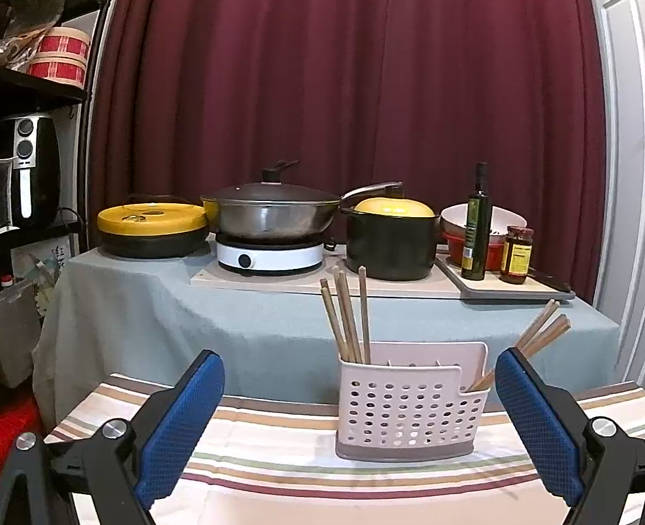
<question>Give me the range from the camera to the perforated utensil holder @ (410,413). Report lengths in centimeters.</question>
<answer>approx. 38.7 cm</answer>
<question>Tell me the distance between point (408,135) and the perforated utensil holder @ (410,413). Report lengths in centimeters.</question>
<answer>approx. 88.8 cm</answer>
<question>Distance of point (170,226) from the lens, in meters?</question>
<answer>approx. 0.736 m</answer>
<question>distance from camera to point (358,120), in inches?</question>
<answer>approx. 43.1 in</answer>
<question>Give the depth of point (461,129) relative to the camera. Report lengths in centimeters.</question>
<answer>approx. 104.0 cm</answer>
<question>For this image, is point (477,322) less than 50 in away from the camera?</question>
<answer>yes</answer>
